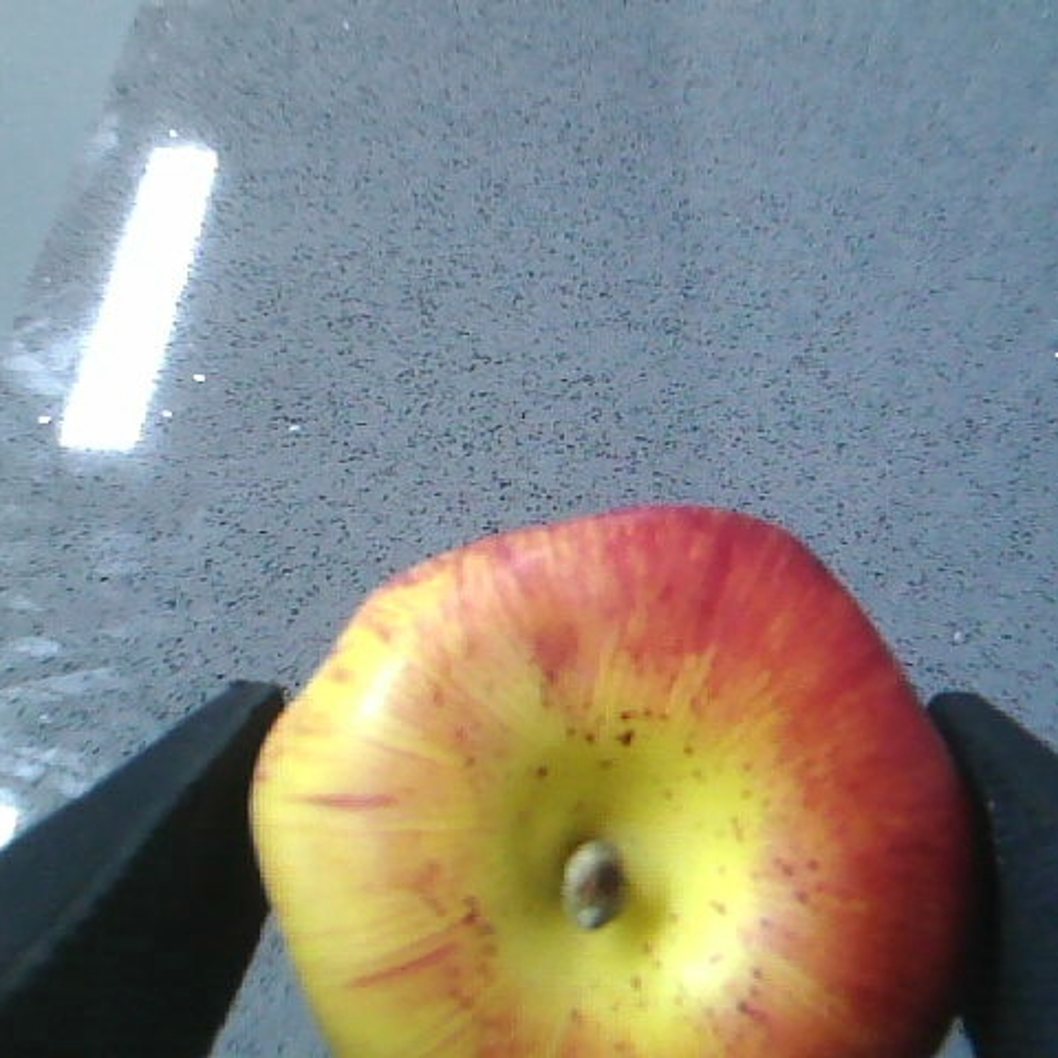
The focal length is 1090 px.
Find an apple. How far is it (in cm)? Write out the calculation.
Location: (609, 787)
Endpoints: (254, 781), (959, 781)
Size in the image = 959 - 254 = 705 px
True size: about 6.3 cm
Distance from the camera = focal length * true size / size in the image = 1090 * 6.3 / 705 = 9.7 cm
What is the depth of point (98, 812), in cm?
8.9
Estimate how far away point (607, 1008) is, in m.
0.090
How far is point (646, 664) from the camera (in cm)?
9.6
